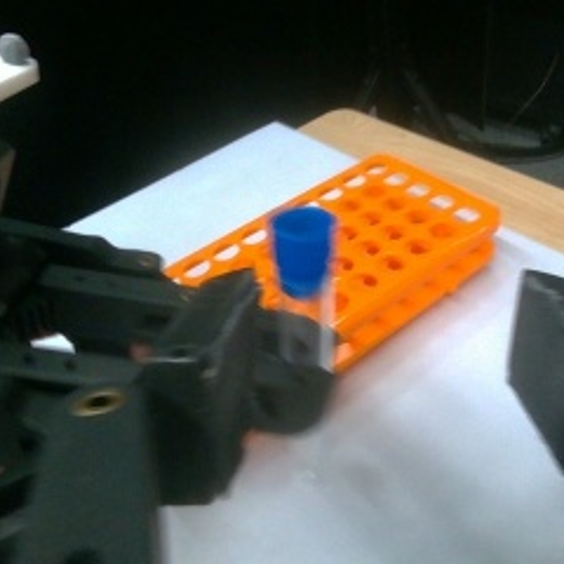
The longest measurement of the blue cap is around 2.3 cm.
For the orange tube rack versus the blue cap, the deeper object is the orange tube rack.
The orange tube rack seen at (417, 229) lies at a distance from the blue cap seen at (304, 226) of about 21.7 cm.
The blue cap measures 1.4 cm across.
